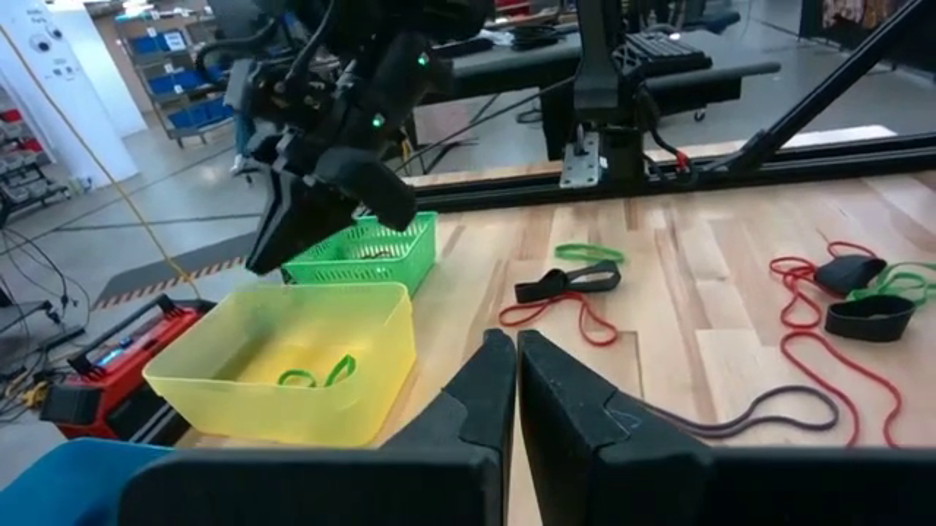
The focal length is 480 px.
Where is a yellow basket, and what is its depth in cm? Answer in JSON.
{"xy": [278, 329], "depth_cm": 46.1}
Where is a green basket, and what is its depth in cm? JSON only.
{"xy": [361, 241], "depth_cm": 59.2}
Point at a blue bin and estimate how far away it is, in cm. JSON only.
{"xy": [66, 490], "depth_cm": 29.7}
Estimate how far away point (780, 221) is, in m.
0.494
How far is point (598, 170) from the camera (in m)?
0.651
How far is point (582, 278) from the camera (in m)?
0.459
